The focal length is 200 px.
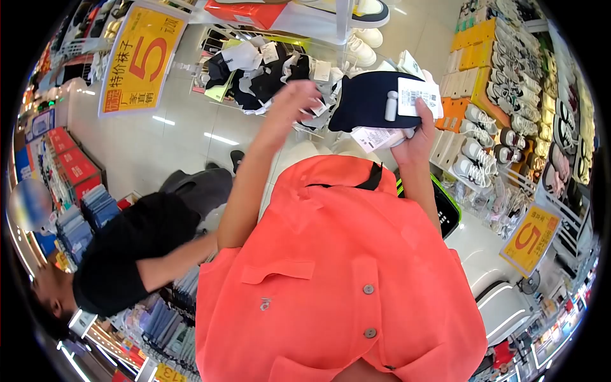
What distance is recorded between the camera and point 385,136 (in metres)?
0.285

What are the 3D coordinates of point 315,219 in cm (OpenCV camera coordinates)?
(1.3, 3.5, 29.3)

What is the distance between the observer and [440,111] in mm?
249

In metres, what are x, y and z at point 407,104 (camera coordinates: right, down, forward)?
(0.147, -0.133, 0.234)

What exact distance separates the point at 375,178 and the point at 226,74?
0.589 meters

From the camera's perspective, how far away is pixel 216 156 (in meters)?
1.489

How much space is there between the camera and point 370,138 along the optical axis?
287 millimetres

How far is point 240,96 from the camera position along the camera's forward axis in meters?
0.619

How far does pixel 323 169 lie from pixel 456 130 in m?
0.915

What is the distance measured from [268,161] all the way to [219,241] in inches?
6.86

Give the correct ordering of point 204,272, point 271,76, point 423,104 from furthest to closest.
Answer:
1. point 271,76
2. point 204,272
3. point 423,104

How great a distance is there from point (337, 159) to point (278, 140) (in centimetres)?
19.3

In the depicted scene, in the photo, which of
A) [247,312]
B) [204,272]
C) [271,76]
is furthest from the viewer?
[271,76]

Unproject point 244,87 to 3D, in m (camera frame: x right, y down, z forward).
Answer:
(-0.215, -0.377, 0.575)

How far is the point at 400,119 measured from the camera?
0.810ft

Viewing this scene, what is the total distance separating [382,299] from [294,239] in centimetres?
14.1

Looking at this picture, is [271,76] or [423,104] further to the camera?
[271,76]

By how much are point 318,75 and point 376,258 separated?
0.604 meters

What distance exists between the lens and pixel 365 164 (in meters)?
0.423

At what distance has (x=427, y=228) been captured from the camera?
0.872 ft

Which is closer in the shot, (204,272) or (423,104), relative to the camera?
(423,104)

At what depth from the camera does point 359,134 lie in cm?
28.5
